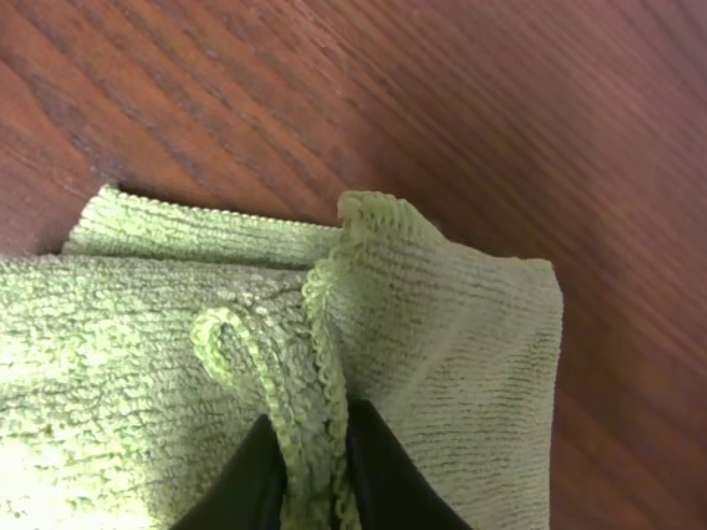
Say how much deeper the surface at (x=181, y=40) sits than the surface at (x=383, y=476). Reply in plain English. The difference in camera distance, the surface at (x=181, y=40) minus the surface at (x=383, y=476), is 0.090 m.
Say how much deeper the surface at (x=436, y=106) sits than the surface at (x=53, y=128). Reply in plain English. The difference in camera distance, the surface at (x=436, y=106) minus the surface at (x=53, y=128), is 0.048 m.
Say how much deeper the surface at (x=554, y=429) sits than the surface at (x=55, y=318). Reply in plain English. The difference in camera distance, the surface at (x=554, y=429) minus the surface at (x=55, y=318), is 0.084 m.
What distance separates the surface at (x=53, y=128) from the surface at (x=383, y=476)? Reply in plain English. Measured point to point, the surface at (x=53, y=128) and the surface at (x=383, y=476) are 0.140 m apart.
